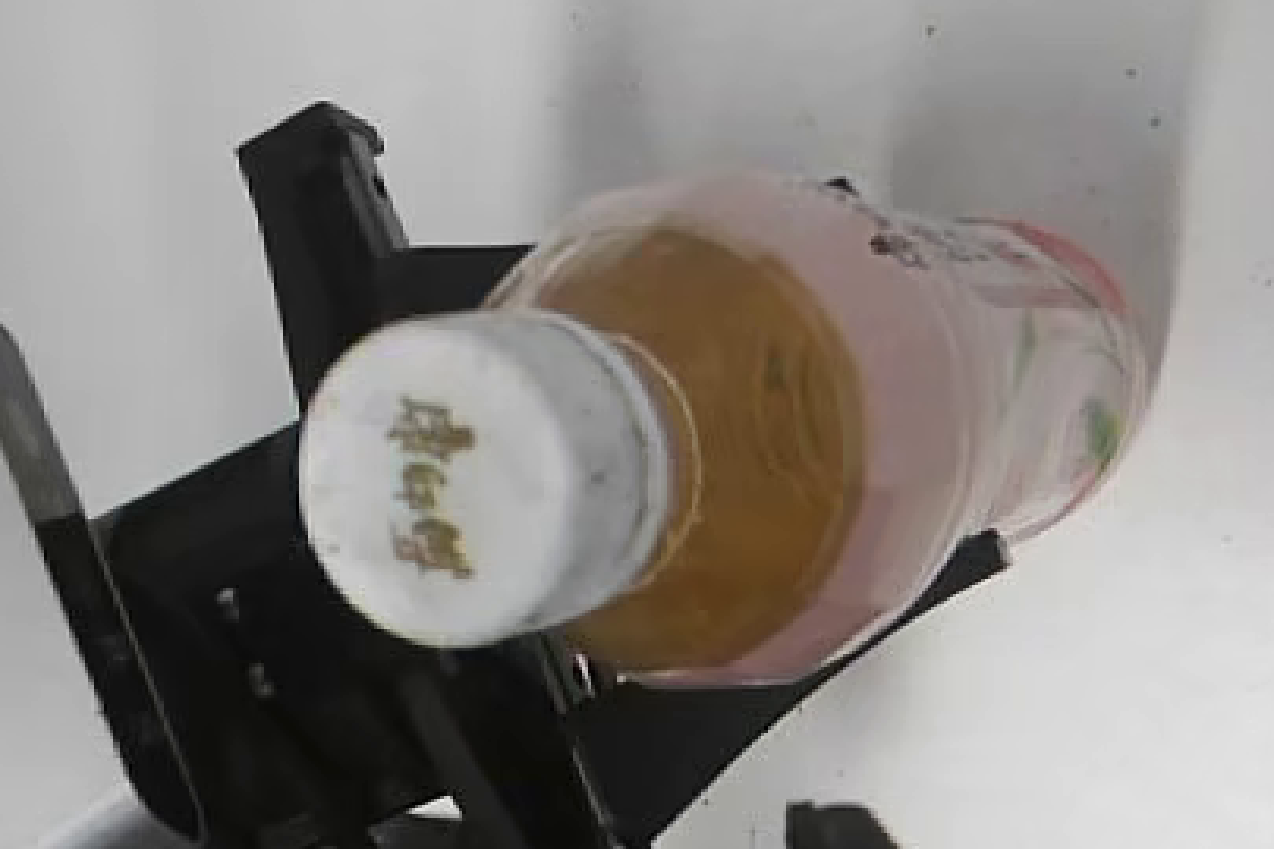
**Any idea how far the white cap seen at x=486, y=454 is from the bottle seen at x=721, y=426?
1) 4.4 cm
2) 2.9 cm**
2

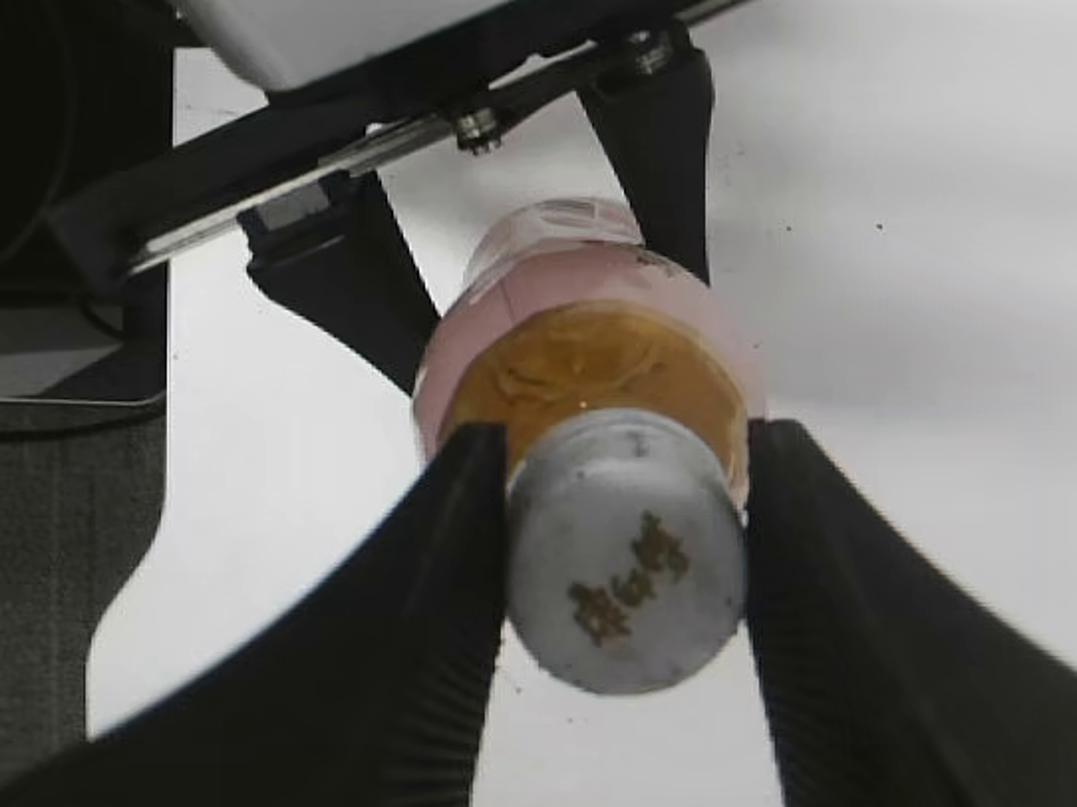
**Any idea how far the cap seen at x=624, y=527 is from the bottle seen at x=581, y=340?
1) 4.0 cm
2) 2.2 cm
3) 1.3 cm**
1

